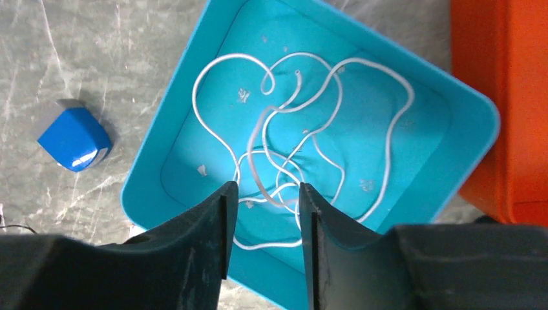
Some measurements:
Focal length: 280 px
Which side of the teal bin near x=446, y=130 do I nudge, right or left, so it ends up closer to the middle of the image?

Right

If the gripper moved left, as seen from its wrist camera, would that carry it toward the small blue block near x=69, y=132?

Yes

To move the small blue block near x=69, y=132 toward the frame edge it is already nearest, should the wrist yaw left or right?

Right

